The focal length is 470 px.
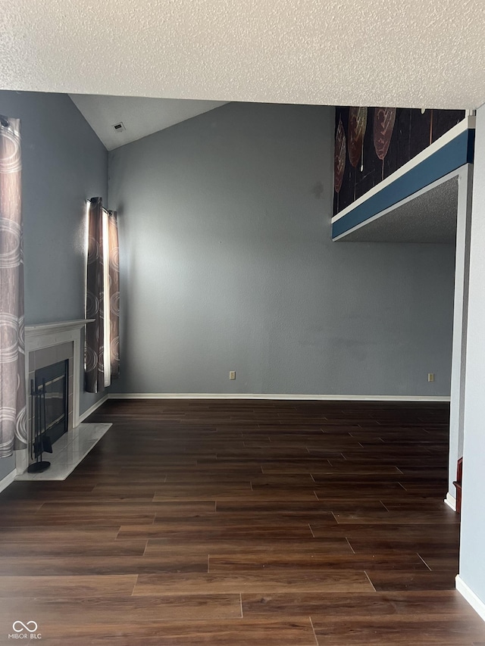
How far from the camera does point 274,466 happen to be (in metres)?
3.77

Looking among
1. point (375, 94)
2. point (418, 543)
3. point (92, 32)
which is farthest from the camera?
point (418, 543)

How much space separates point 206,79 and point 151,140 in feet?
15.5

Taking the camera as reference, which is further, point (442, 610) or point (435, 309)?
point (435, 309)

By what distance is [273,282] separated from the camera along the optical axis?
634 centimetres

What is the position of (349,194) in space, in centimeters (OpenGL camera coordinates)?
(125, 150, -550)

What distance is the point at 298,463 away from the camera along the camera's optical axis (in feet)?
12.6

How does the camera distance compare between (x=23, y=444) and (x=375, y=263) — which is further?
(x=375, y=263)

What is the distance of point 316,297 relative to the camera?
251 inches

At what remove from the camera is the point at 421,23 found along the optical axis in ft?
4.72

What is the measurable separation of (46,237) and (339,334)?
393 centimetres

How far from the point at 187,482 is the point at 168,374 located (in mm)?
2994

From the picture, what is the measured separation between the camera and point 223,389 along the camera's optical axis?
251 inches

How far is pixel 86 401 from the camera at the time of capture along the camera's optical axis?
17.5 ft

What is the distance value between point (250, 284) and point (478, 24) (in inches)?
195

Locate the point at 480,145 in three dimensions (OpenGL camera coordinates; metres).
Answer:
(1.05, 0.78, -2.09)

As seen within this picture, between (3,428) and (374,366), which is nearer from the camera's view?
(3,428)

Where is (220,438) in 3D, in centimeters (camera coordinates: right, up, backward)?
(-21, -111, -451)

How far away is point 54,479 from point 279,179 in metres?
4.60

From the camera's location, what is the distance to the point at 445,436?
475 centimetres

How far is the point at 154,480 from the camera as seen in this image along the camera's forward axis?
11.3 feet

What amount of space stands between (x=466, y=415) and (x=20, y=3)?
7.59 feet

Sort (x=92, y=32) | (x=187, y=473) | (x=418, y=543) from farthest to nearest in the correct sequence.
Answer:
1. (x=187, y=473)
2. (x=418, y=543)
3. (x=92, y=32)
